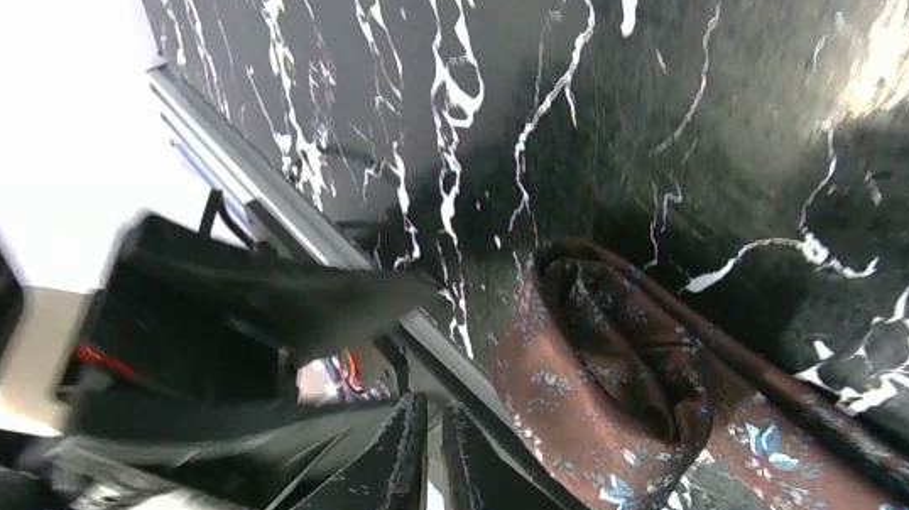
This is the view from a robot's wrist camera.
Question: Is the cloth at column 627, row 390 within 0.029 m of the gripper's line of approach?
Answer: No

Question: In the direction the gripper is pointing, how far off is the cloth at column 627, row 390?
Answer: 10 mm

